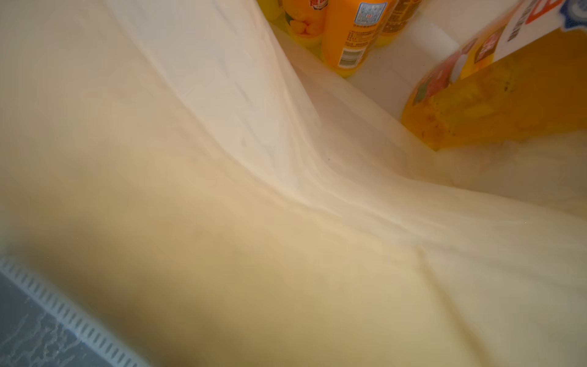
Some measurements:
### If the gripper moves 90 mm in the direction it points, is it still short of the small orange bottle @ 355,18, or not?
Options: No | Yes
Yes

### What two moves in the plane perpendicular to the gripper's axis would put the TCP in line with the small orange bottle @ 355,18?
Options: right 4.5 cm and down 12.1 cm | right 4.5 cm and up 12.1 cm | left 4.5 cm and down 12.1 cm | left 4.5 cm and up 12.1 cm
right 4.5 cm and up 12.1 cm

